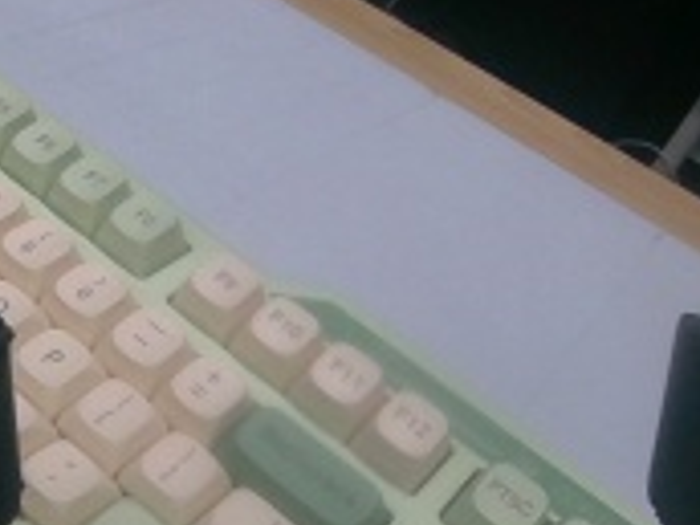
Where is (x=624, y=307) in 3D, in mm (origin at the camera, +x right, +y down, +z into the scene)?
(101, 18, 339)

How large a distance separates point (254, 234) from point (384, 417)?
117mm

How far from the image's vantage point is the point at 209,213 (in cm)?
29.8

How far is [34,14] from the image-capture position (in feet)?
1.19

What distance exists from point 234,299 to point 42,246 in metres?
0.05

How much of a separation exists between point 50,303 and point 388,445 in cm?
8.3

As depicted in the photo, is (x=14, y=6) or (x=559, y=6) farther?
(x=559, y=6)

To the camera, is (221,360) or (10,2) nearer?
(221,360)

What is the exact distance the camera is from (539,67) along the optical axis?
5.860 ft

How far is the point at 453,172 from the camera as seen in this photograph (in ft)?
1.23

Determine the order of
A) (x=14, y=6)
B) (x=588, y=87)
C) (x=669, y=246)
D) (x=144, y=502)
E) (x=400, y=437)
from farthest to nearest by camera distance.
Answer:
(x=588, y=87), (x=669, y=246), (x=14, y=6), (x=400, y=437), (x=144, y=502)

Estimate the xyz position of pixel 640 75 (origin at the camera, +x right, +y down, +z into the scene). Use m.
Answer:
(0.513, -0.330, 1.666)

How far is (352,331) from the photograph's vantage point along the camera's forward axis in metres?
0.23

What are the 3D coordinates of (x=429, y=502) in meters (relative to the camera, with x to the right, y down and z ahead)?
(0.017, 0.053, 0.193)

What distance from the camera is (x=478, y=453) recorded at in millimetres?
207

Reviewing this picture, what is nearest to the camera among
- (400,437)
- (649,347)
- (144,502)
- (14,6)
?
(144,502)

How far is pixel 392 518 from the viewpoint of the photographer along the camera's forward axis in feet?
0.61

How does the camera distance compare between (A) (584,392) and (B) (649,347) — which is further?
(B) (649,347)

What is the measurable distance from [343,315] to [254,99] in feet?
0.53

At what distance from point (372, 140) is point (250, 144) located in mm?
57

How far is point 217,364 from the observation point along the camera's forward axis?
0.641 feet

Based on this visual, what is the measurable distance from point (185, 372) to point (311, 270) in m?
0.11

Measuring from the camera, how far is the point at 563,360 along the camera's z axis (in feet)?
0.99
